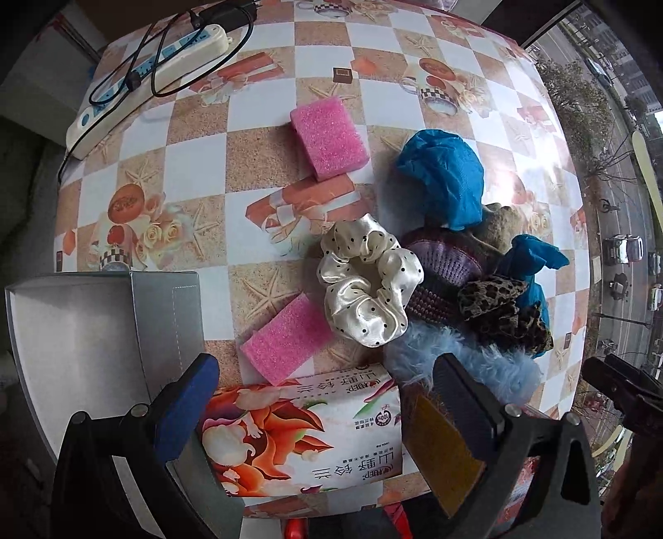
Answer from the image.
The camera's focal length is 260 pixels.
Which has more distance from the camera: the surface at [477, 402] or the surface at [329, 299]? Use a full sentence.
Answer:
Ranking the surface at [329, 299] and the surface at [477, 402] by depth, the farther comes out as the surface at [329, 299].
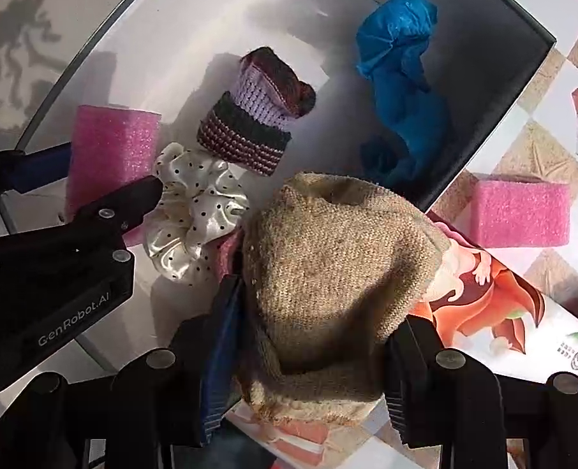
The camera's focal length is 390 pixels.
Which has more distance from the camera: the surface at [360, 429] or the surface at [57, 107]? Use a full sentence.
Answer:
Ranking the surface at [57, 107] and the surface at [360, 429] by depth, the farther comes out as the surface at [360, 429].
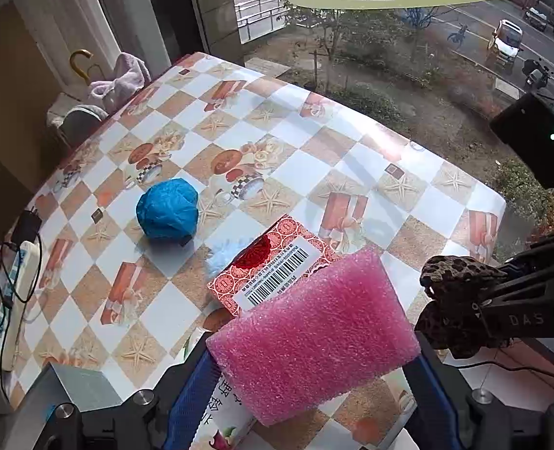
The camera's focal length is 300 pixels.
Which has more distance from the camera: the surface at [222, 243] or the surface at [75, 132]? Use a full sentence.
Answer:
Ranking the surface at [75, 132] and the surface at [222, 243] by depth, the farther comes out as the surface at [75, 132].
